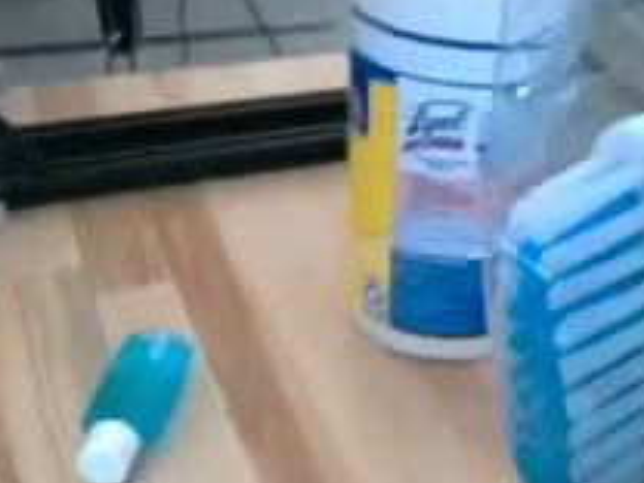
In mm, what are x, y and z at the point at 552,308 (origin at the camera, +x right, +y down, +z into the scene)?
(18, 5, 76)

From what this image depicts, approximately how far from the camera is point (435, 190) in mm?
483

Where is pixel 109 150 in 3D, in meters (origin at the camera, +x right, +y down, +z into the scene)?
(-0.136, -0.059, 0.721)

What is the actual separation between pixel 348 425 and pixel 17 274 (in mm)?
223

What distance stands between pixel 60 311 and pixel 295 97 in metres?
0.267

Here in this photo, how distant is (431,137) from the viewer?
469 mm

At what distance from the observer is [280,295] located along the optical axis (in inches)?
23.34

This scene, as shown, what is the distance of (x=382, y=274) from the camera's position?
52.5cm

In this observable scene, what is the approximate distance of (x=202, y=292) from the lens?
596 millimetres

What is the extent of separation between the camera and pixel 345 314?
578mm

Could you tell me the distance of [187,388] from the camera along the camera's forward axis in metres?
0.526

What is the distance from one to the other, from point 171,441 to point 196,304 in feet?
0.360

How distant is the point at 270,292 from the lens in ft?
1.956

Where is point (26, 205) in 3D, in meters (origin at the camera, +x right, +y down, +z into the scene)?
(-0.177, -0.020, 0.671)

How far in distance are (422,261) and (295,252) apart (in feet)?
0.463

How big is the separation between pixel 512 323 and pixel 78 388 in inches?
18.64

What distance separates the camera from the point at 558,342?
3.00 inches

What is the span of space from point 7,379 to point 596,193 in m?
0.495
